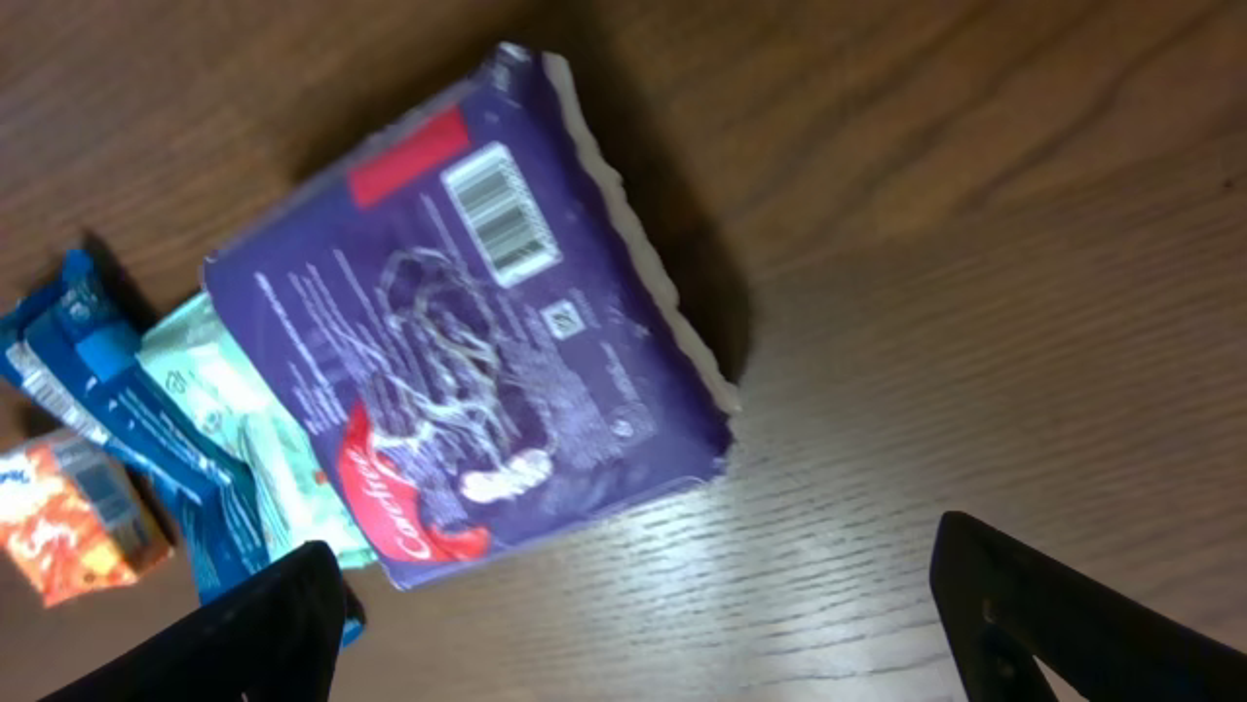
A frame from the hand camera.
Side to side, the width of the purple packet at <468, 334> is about 12 centimeters.
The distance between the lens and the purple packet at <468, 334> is 17 centimeters.
